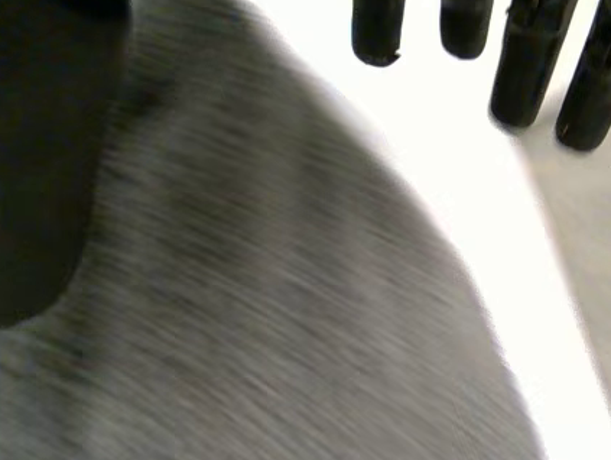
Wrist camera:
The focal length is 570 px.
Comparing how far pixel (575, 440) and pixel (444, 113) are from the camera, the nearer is pixel (575, 440).
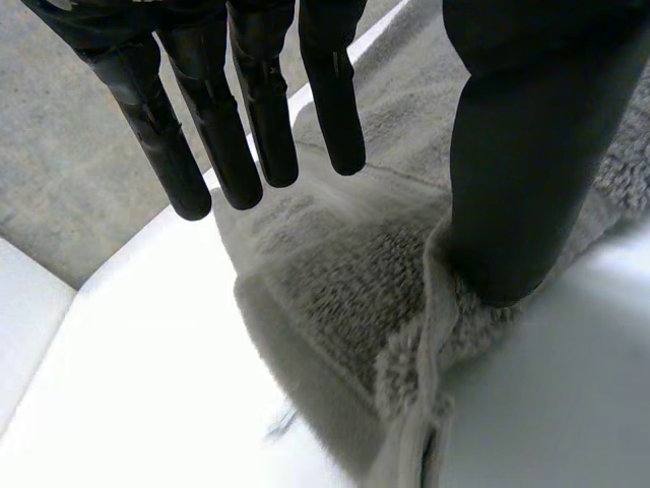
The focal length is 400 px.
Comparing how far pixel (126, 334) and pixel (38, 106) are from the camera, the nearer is pixel (126, 334).
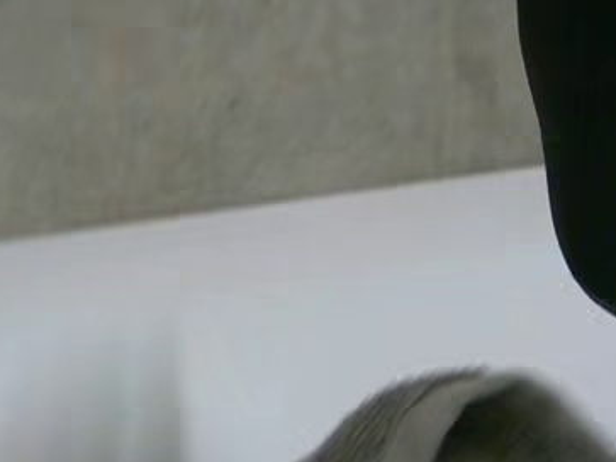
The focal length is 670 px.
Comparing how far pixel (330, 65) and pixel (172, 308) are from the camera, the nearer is pixel (172, 308).
